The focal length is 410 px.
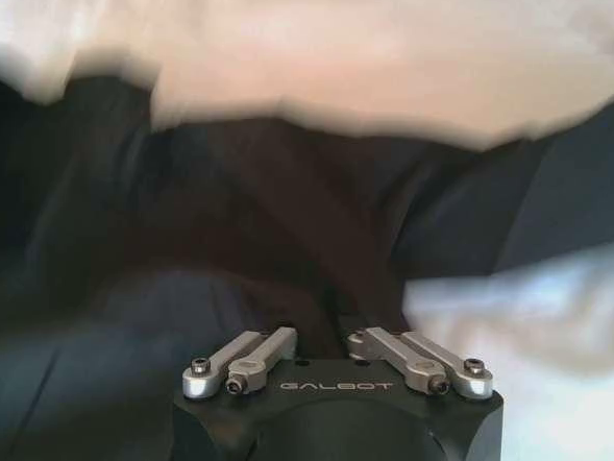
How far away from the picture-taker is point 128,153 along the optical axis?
361 mm

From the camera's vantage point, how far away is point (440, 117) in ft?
1.332

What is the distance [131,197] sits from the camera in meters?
0.344

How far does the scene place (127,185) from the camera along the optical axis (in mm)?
349

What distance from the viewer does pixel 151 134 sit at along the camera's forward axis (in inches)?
14.44

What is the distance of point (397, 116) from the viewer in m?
0.415

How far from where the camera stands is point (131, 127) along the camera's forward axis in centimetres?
37.5

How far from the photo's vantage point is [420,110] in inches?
16.37

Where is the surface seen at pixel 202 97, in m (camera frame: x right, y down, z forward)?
(-0.120, -0.153, 0.468)

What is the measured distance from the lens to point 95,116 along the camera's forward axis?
385 mm
